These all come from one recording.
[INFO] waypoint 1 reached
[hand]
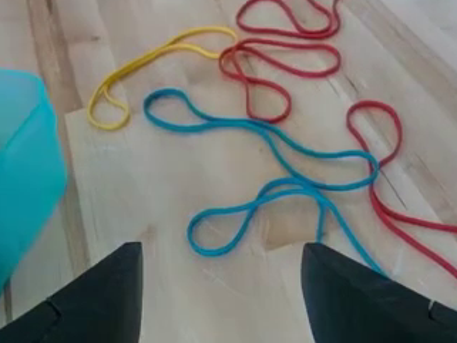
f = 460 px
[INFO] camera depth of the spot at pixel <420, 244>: 23.5 cm.
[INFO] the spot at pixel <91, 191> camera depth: 26.3 cm.
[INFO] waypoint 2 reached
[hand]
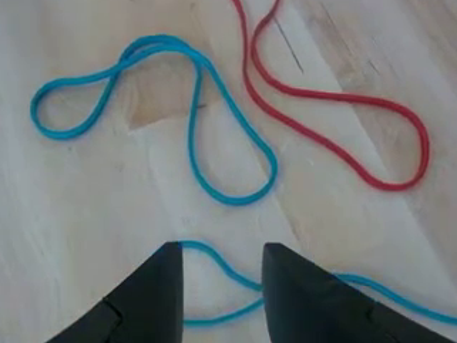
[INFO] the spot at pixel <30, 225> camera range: 16.8 cm.
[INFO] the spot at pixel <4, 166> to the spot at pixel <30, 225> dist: 2.7 cm.
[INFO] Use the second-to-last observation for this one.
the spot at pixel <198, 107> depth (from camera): 30.1 cm.
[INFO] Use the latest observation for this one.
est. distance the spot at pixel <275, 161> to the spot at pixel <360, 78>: 5.5 cm.
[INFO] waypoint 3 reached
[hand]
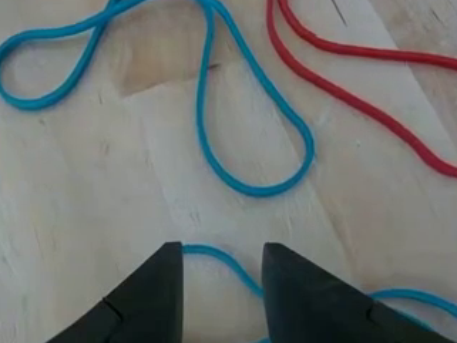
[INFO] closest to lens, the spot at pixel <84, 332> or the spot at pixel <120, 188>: The spot at pixel <84, 332>.
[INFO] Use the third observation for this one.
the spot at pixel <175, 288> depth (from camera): 8.3 cm.
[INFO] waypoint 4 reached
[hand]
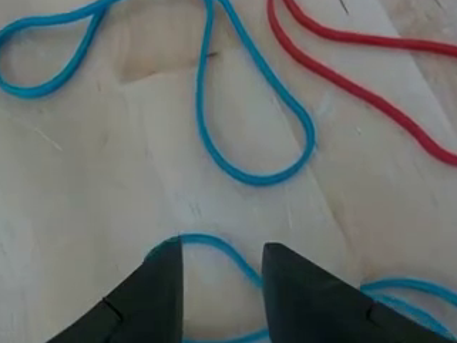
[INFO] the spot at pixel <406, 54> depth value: 15.2 cm.
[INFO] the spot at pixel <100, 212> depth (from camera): 12.8 cm.
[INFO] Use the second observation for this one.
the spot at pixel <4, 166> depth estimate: 17.6 cm.
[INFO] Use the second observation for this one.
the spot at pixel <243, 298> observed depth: 16.6 cm.
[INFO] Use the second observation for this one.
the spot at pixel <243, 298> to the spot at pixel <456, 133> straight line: 11.0 cm.
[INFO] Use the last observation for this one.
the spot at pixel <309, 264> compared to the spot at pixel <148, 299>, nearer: The spot at pixel <148, 299>.
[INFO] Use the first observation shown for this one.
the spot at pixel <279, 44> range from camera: 33.5 cm.
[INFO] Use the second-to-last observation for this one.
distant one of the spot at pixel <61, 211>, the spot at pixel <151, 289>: The spot at pixel <61, 211>.
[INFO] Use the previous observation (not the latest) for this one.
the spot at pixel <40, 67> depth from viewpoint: 14.3 cm.
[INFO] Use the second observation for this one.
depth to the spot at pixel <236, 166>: 18.4 cm.
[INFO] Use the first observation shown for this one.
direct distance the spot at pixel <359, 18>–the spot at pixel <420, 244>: 18.6 cm.
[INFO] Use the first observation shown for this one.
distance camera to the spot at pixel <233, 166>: 27.1 cm.
